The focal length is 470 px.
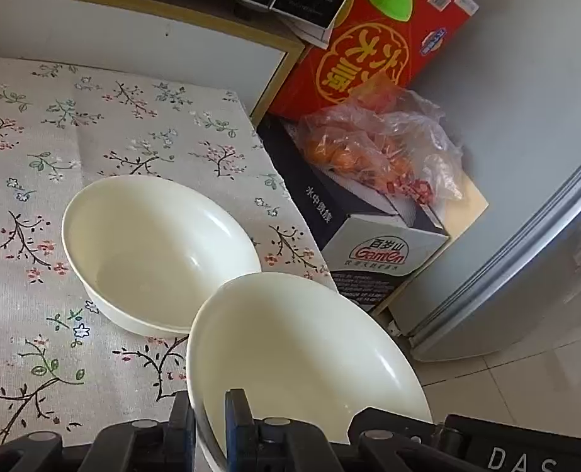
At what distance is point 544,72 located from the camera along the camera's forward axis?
0.658m

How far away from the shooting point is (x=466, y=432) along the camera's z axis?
116mm

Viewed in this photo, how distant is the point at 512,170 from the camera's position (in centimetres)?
71.5

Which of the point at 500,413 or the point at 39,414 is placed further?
the point at 500,413

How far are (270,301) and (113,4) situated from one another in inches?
14.75

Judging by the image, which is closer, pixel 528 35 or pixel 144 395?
pixel 144 395

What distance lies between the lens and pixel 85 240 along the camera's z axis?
0.249 metres

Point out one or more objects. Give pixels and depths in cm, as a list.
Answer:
- bowl (301, 357): 19.7 cm

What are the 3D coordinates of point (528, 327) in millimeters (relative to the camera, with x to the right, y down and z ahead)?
(590, 200, 1029)

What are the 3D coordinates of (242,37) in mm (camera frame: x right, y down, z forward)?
(-46, -227, 500)

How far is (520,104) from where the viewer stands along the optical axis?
69.6cm

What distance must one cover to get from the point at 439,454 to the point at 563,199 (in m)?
0.690

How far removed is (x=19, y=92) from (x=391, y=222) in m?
0.524

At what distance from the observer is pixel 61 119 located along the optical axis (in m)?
0.344

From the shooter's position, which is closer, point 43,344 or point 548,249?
point 43,344

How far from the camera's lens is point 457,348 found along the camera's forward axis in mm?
880

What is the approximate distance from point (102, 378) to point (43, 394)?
3.4 cm

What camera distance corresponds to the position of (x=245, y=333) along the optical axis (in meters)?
0.181
